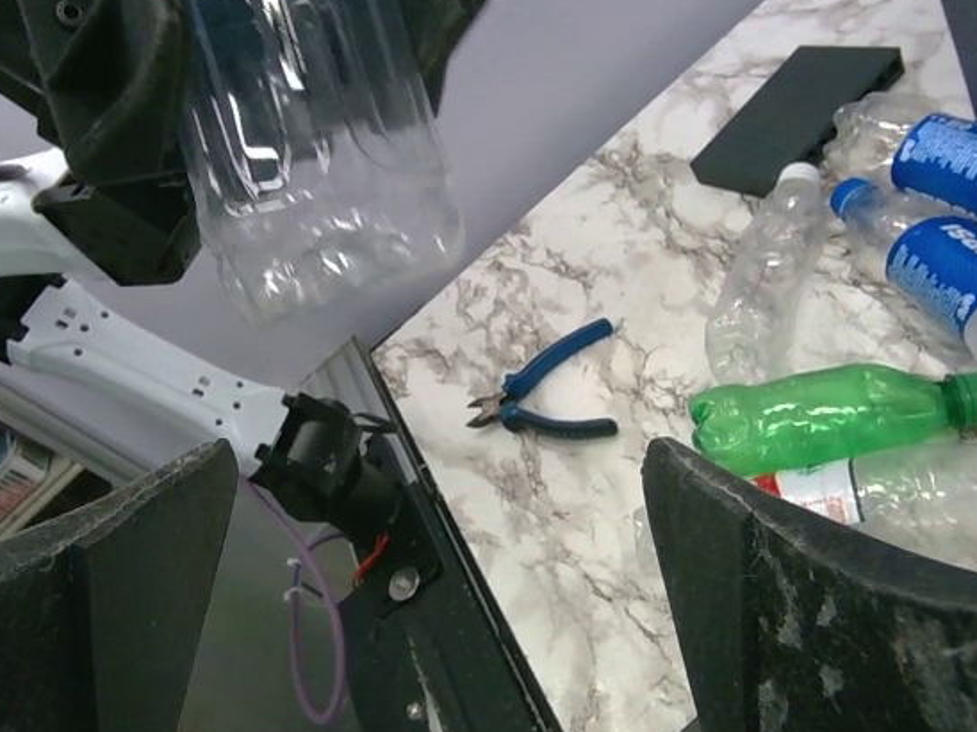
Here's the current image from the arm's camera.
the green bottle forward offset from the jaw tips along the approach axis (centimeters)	14.7
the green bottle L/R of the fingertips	right
